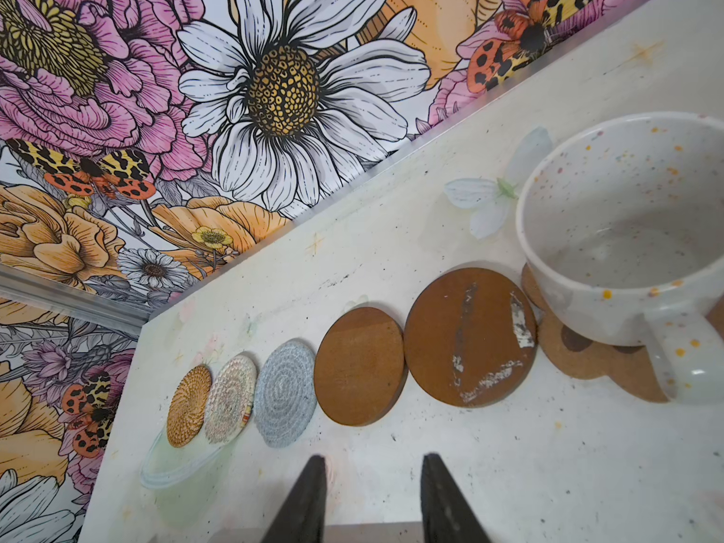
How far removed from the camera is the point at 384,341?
11.73 inches

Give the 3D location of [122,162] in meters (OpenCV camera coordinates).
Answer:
(-0.322, -0.136, 0.448)

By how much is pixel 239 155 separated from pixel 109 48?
15.1 cm

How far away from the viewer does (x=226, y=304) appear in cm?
53.3

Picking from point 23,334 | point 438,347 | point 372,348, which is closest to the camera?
point 438,347

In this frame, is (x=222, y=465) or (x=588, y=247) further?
(x=222, y=465)

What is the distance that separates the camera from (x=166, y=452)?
0.46 meters

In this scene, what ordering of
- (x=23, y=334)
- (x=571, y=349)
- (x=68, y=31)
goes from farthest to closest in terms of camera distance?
(x=23, y=334) → (x=68, y=31) → (x=571, y=349)

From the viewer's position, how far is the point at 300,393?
0.34 m

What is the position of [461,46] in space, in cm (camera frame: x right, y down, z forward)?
(10.9, -22.7, 35.6)

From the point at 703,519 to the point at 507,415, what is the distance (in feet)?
0.34

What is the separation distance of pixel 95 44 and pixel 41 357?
0.58m

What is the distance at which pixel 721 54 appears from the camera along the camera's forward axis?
0.779ft

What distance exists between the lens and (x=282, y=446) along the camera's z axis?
32.9cm

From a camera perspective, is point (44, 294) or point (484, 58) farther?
point (44, 294)

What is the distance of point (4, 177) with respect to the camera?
1.510 ft

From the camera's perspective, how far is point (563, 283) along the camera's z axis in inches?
5.60

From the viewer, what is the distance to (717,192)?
0.14 meters

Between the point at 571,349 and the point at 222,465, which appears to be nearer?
the point at 571,349

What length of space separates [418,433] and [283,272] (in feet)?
0.96

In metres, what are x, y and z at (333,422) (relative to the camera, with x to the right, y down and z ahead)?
(-0.029, 0.141, 0.309)

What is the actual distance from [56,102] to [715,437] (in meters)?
0.64

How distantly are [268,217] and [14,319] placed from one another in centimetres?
52.7
